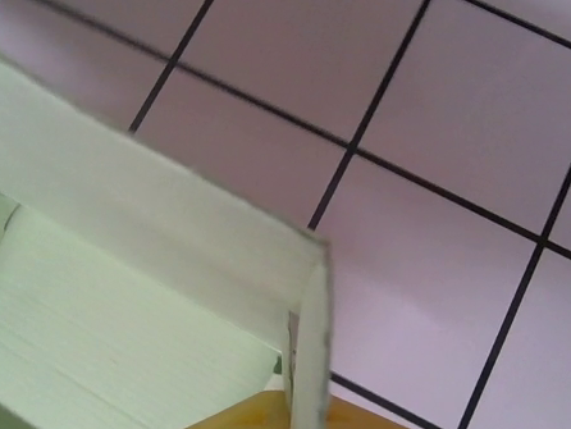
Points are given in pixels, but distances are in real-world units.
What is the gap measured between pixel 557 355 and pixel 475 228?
6.8 centimetres

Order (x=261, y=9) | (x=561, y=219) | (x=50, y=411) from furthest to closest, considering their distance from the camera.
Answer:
(x=261, y=9) > (x=561, y=219) > (x=50, y=411)

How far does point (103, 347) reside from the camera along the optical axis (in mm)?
221

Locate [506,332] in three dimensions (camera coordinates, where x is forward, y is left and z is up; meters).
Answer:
(0.229, -0.101, -0.054)

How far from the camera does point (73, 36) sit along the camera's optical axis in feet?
0.848

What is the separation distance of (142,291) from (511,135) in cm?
19.1

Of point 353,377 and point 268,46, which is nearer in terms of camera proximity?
point 353,377

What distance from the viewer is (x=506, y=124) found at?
0.250 metres

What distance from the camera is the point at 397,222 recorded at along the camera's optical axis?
0.240 m

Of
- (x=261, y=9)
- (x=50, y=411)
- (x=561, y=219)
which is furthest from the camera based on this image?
(x=261, y=9)

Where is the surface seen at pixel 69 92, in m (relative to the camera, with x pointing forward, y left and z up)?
(0.252, 0.108, 0.060)

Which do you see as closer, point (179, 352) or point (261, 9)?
point (179, 352)

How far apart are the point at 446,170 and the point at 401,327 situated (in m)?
0.078

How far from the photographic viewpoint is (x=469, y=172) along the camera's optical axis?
24.5 centimetres

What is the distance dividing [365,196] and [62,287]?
0.480ft

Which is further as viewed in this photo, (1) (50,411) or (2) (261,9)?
(2) (261,9)

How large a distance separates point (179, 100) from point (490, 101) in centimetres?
15.4

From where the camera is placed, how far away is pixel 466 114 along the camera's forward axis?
0.823ft

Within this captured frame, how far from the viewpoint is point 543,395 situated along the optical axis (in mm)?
223

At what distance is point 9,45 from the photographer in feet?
0.845

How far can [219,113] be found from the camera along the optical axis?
0.250 meters

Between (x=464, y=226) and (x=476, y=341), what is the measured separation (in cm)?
5.3

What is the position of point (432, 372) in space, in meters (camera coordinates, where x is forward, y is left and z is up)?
(0.225, -0.066, -0.071)
